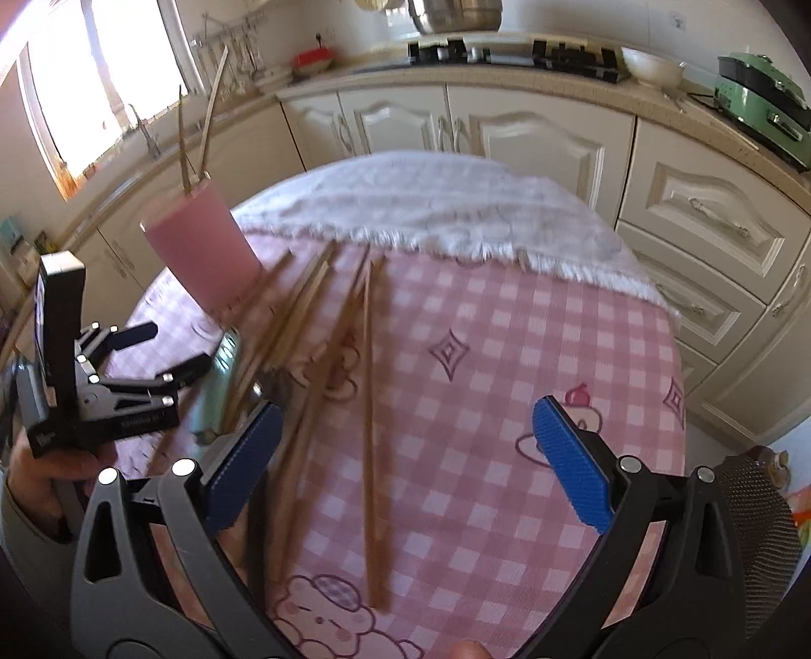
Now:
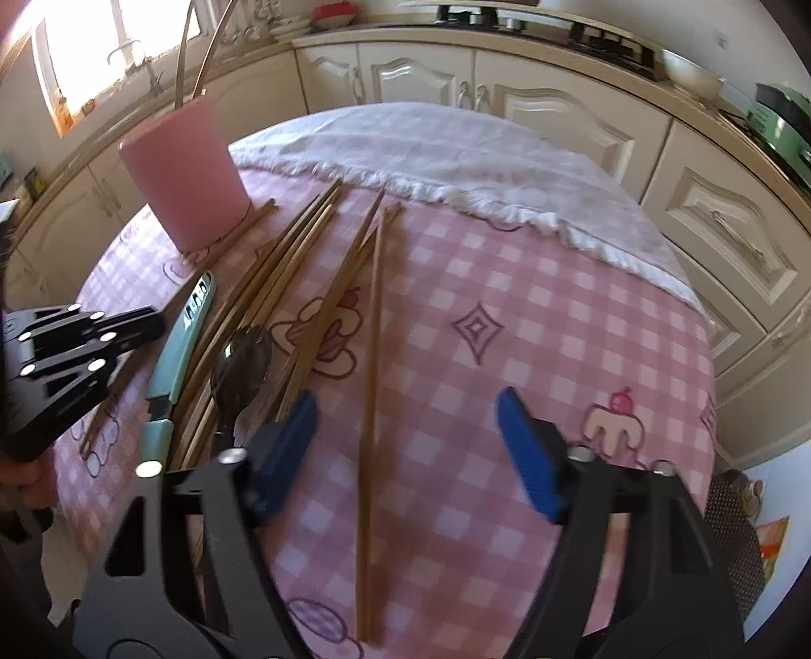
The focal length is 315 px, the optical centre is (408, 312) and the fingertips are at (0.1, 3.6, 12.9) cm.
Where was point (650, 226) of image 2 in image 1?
[608, 235]
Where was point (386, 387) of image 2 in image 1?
[380, 403]
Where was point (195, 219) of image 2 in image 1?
[215, 283]
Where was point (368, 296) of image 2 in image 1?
[362, 336]
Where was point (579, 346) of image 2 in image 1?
[536, 354]
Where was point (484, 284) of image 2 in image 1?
[454, 315]
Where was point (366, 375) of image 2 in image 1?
[364, 396]
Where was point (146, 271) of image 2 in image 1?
[177, 330]
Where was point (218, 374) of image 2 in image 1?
[251, 408]
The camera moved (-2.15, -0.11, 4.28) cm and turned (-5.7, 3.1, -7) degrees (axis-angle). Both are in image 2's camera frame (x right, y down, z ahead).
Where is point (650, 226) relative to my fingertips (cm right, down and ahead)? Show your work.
Match in image 1: (608, 235)
Lens distortion: too large to triangulate
Depth by eye: about 19.1 cm
Right of the camera: about 19.6 cm
Down from the camera: about -7.0 cm
From the fingertips = (right, down, depth) - fingertips = (19.6, -7.0, 19.1) - (0.1, 3.6, 12.9) = (19.5, -10.6, 6.2) cm
If I closed now, would that point be between the fingertips? no
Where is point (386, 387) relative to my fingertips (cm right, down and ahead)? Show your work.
Match in image 1: (380, 403)
Lens distortion: small
Without the rotation = (380, 403) rotated by (5.7, -3.1, 7) degrees = (355, 365)
Parallax in x = 355 - 386 = -31 px
Pixels from centre = 355 - 408 = -53 px
Depth = (focal length * move right - pixels from centre * move ahead) / parallax = (315 * (-2.15) - (-53) * 4.28) / (-31) = (-677.25 - (-226.84)) / (-31) = -450.41 / (-31) = 14.5 cm
Right of the camera = (x - centre x) * depth / focal length = (386 - 408) * 14.5 / 315 = -1.0 cm
Down from the camera = (y - centre y) * depth / focal length = (387 - 312) * 14.5 / 315 = 3.5 cm
From the fingertips = (right, down, depth) - fingertips = (-1.0, 3.5, 14.5) - (0.1, 3.6, 12.9) = (-1.1, -0.1, 1.6) cm
If I closed now, would that point be between the fingertips? no
